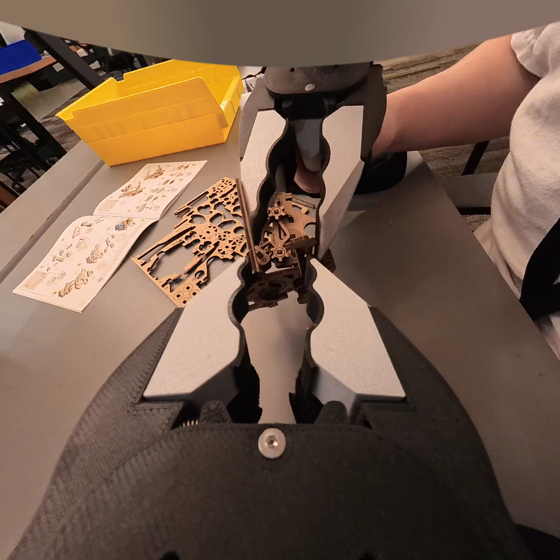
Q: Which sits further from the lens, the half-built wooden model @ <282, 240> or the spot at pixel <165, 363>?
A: Depth comparison of the spot at pixel <165, 363> and the half-built wooden model @ <282, 240>: the farther is the half-built wooden model @ <282, 240>.
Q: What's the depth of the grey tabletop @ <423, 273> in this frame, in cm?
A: The camera sees the grey tabletop @ <423, 273> at a depth of 20.4 cm.
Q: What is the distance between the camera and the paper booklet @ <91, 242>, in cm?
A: The estimated depth of the paper booklet @ <91, 242> from the camera is 32.4 cm.
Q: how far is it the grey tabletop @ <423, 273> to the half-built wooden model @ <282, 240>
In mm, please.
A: As the crow flies, the grey tabletop @ <423, 273> to the half-built wooden model @ <282, 240> is 137 mm.
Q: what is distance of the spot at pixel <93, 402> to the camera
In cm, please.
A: The spot at pixel <93, 402> has a depth from the camera of 6.2 cm.
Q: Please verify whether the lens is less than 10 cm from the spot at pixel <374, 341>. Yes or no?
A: Yes.
